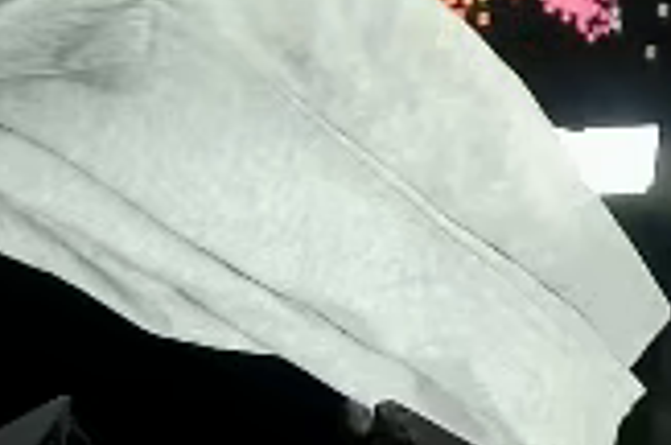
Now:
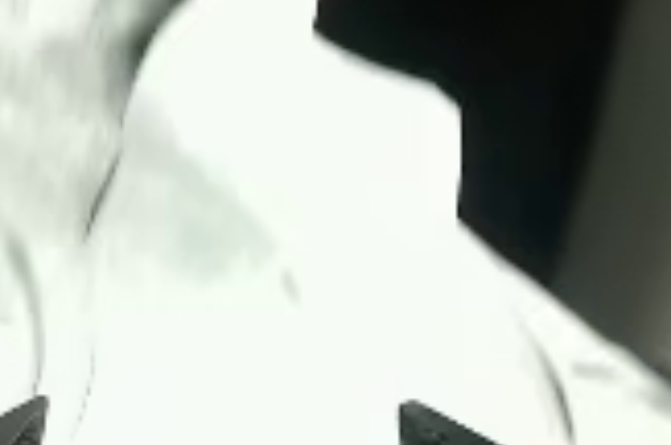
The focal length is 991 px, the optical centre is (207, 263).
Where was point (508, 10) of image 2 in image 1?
out of view
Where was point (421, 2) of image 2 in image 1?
out of view
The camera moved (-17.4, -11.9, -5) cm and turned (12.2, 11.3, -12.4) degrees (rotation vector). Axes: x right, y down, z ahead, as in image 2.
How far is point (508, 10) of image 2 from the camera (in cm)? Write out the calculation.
Same point in image 1: out of view, so can't triangulate
Depth by eye: about 44.5 cm
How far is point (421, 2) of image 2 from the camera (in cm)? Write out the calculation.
Same point in image 1: out of view, so can't triangulate
Depth by eye: about 41.8 cm
